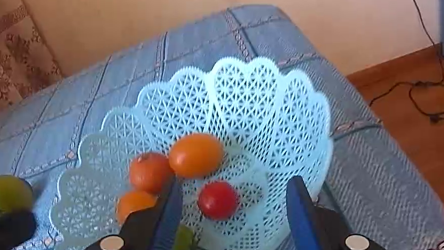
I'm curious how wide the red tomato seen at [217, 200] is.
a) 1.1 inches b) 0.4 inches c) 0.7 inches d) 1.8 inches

a

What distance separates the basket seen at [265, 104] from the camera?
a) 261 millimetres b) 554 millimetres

a

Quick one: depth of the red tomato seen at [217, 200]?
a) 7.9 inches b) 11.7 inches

a

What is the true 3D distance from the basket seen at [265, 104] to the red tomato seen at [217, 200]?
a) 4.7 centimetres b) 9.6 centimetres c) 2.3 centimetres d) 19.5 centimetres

b

